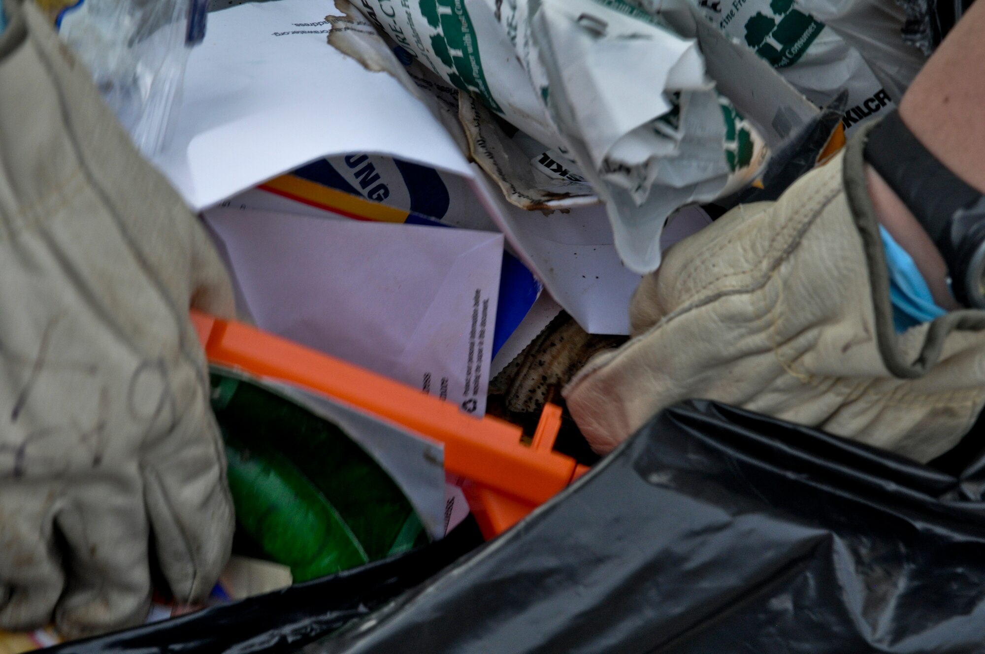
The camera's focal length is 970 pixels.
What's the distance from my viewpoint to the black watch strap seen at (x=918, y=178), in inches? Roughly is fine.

Approximately 14 inches.

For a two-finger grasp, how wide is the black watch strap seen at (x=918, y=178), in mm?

Approximately 20 millimeters.

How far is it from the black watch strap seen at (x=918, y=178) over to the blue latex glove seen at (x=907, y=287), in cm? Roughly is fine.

Approximately 4 centimeters.

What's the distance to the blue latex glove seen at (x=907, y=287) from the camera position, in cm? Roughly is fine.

Approximately 38 centimeters.

